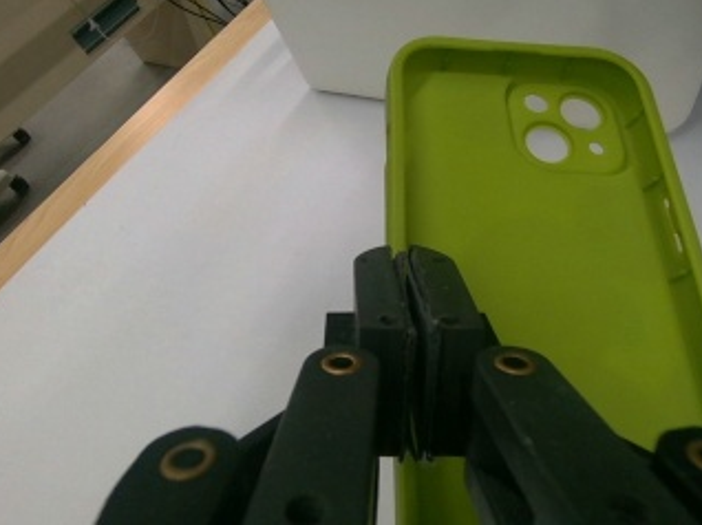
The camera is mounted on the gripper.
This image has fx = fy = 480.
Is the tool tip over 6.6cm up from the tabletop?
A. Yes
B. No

A.

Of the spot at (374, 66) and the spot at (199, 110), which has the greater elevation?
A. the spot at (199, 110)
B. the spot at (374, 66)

B.

